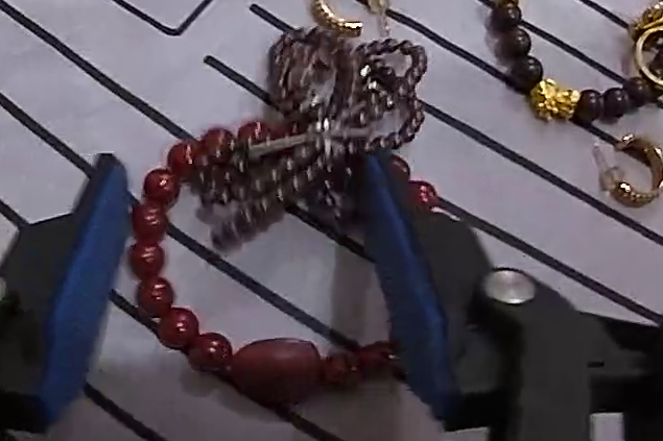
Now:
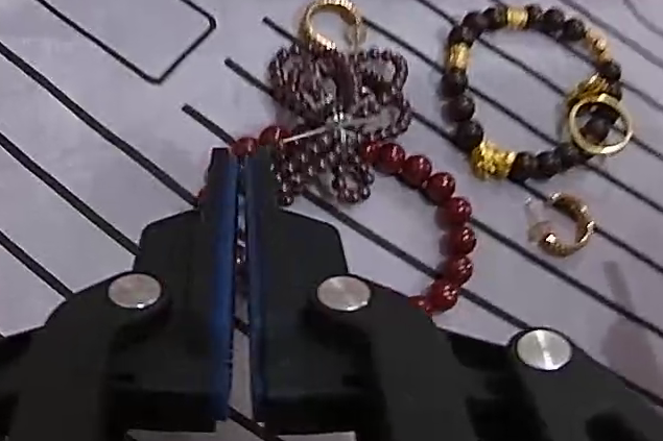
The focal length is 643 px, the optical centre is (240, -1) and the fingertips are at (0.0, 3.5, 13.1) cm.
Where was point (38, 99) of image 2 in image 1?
[48, 61]
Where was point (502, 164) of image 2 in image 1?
[566, 104]
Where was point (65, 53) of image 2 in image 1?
[76, 10]
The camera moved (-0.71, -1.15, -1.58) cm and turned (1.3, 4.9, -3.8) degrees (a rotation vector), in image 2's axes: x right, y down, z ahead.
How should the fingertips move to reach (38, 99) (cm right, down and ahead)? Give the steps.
Match in image 1: (48, 61)
Lens distortion: small
With the camera's turn undone = (48, 61) rotated by (-1.3, -4.9, 3.8) degrees = (-18, 63)
Parallax in x = -18 − 38 = -56 px
Pixels from centre = -18 − 240 = -258 px
Depth = (focal length × move right − pixels from centre × move ahead) / parallax = (643 × (-0.71) − (-258) × (-1.58)) / (-56) = (-456.53 − 407.64) / (-56) = -864.17 / (-56) = 15.4 cm
Right of the camera ≈ -5.1 cm
Down from the camera ≈ 2.5 cm
From the fingertips = (right, down, depth) − fingertips = (-5.1, 2.5, 15.4) − (0.0, 3.5, 13.1) = (-5.1, -1.0, 2.3) cm
Between the fingers? no
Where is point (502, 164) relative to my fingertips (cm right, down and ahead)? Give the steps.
Match in image 1: (566, 104)
Lens distortion: too large to triangulate
Depth ≈ 15.7 cm
Right of the camera ≈ 7.0 cm
Down from the camera ≈ 4.4 cm
From the fingertips = (right, down, depth) − fingertips = (7.0, 4.4, 15.7) − (0.0, 3.5, 13.1) = (7.0, 0.9, 2.6) cm
Between the fingers? no
